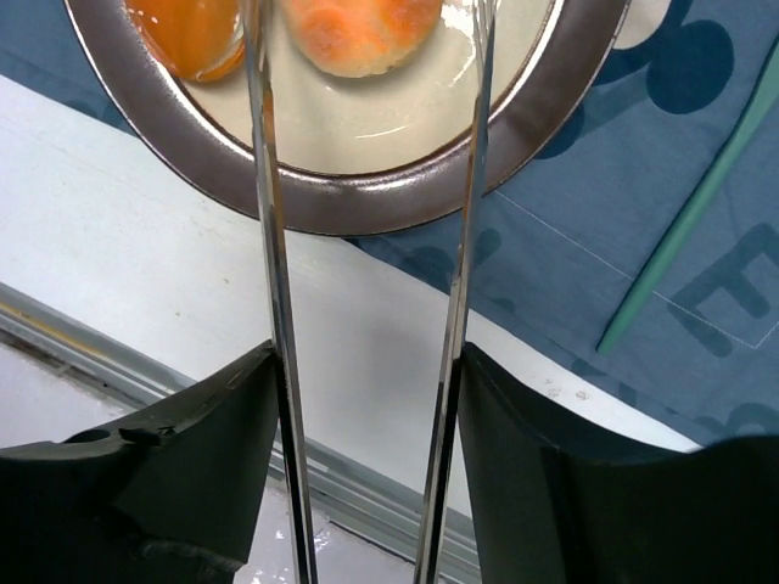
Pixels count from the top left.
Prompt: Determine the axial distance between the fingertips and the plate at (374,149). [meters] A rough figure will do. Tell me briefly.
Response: The gripper's remaining advance to be level with the plate at (374,149) is 0.11 m.

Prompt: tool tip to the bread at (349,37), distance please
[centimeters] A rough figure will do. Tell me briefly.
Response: The separation between the fingertips and the bread at (349,37) measures 12 cm.

